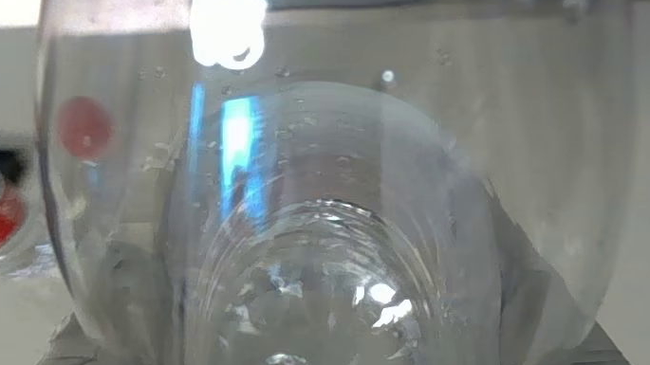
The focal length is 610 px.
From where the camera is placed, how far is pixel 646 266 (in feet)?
1.363

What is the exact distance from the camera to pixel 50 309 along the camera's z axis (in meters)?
0.497

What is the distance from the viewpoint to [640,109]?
0.492 metres

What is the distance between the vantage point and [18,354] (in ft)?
1.560

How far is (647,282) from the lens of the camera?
0.409 metres

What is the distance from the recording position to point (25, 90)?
27.41 inches
